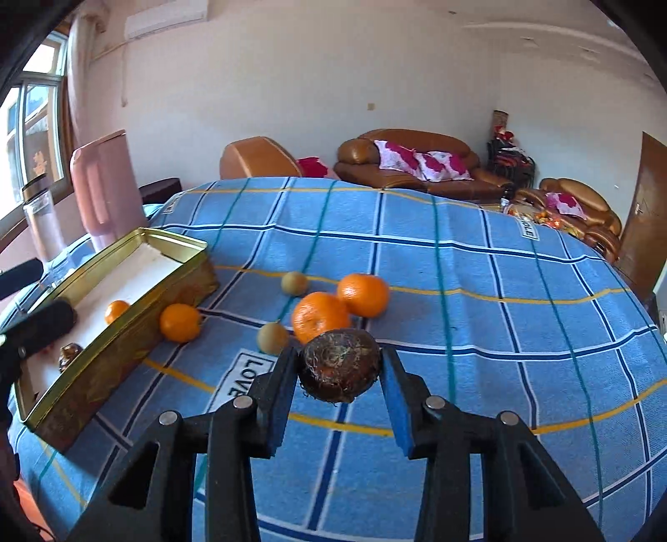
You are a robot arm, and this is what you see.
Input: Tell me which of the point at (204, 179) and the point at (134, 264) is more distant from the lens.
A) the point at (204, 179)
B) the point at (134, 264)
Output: A)
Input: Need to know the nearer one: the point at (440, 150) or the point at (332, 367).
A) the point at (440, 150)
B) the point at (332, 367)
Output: B)
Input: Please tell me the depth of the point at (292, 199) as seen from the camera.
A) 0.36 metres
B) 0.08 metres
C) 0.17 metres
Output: A)
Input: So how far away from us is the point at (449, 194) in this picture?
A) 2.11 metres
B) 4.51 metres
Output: A)
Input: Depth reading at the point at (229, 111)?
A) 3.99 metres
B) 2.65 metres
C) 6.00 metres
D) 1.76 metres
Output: D)
